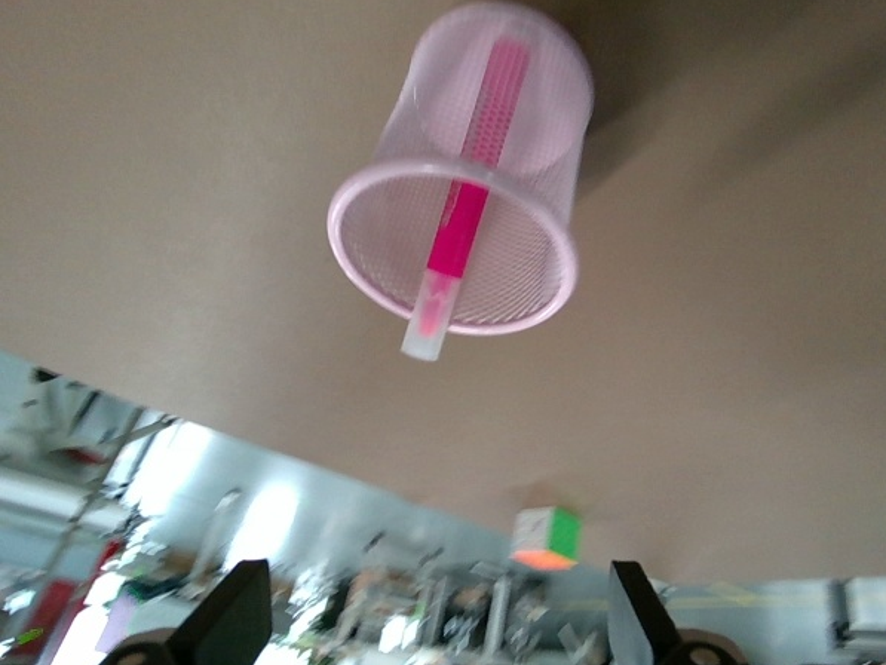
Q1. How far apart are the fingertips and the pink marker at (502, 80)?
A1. approx 6.2 in

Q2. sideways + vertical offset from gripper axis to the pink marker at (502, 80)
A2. right: 0.7 in, up: 5.9 in

